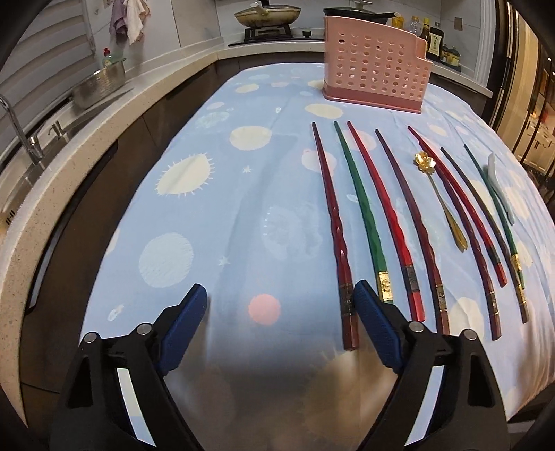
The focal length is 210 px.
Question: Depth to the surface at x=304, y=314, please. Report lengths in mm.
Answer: about 116 millimetres

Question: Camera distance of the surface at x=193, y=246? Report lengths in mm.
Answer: about 149 millimetres

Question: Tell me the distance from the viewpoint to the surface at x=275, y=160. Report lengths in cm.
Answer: about 20.0 centimetres

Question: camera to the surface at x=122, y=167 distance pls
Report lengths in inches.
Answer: about 11.6 inches

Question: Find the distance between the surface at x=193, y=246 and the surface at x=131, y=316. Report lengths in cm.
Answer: about 7.3 centimetres

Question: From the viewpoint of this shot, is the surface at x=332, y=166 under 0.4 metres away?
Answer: yep

